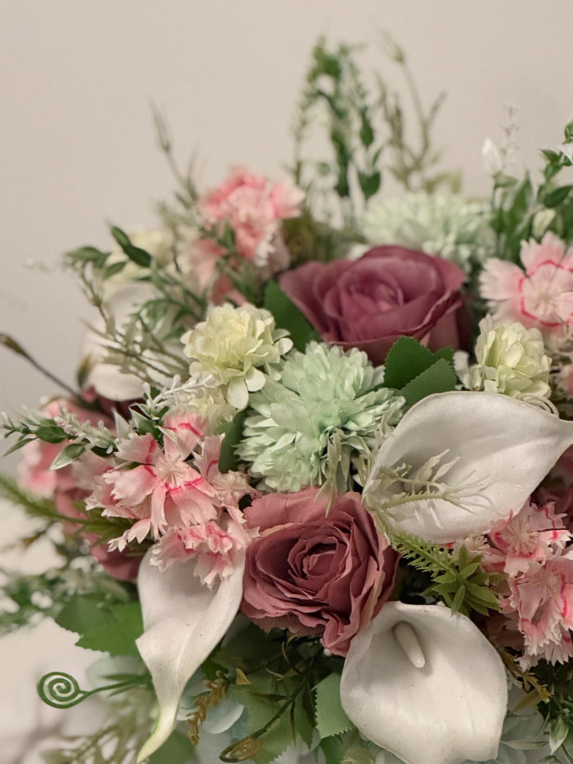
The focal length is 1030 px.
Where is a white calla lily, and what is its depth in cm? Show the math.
Pixel: (181, 631)
Edges: (141, 761), (195, 561)
Size in pixels = √((195 − 141)² + (761 − 561)²) = 207 px
True size ≈ 7.9 cm
Depth = focal length × true size / size in pixels = 1030 × 7.9 / 207 = 39.3 cm
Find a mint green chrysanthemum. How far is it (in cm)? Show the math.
Pixel: (316, 418)
Edges: (255, 475), (380, 368)
Size in pixels = √((380 − 255)² + (475 − 368)²) = 165 px
True size ≈ 6.4 cm
Depth = focal length × true size / size in pixels = 1030 × 6.4 / 165 = 40.0 cm
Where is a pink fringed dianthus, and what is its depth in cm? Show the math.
Pixel: (177, 497)
Edges: (128, 436), (232, 567)
Size in pixels = √((232 − 128)² + (567 − 436)²) = 167 px
True size ≈ 6.3 cm
Depth = focal length × true size / size in pixels = 1030 × 6.3 / 167 = 38.9 cm
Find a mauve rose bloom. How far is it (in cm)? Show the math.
Pixel: (380, 299)
Edges: (281, 287), (461, 304)
Size in pixels = √((461 − 281)² + (304 − 287)²) = 181 px
True size ≈ 8.3 cm
Depth = focal length × true size / size in pixels = 1030 × 8.3 / 181 = 47.2 cm
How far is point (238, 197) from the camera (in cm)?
52.1
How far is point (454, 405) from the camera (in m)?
0.377
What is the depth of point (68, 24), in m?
0.632
